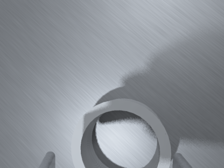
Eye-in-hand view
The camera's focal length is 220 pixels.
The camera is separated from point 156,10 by 257mm.
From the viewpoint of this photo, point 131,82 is 258mm away.
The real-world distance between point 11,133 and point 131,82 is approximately 168mm.
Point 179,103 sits 250mm from the camera.
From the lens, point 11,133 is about 278mm away.
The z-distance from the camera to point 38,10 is 279mm.
